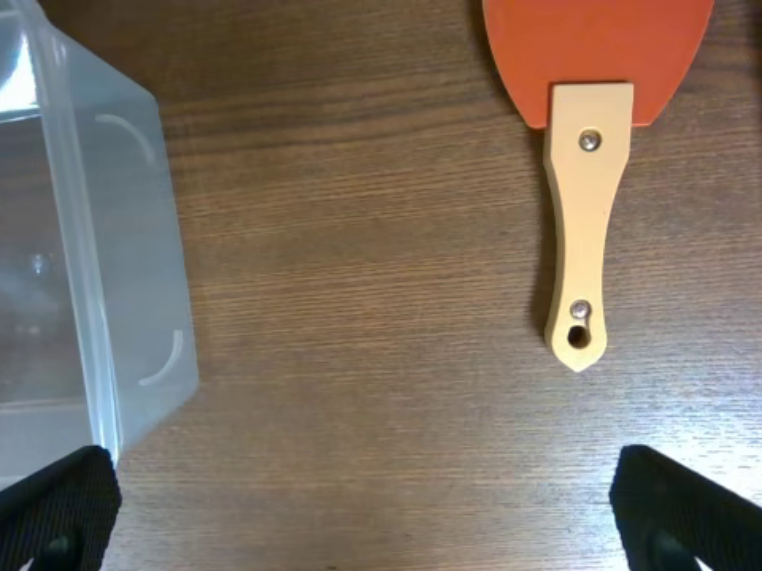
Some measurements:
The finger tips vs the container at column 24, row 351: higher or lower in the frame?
lower
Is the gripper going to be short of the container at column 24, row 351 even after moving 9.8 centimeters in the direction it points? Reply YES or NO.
YES
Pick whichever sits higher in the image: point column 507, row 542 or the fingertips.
the fingertips
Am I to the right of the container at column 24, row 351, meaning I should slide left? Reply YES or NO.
YES
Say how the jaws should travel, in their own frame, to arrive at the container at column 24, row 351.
19.4 centimeters to the left, 8.7 centimeters down and 18.0 centimeters forward
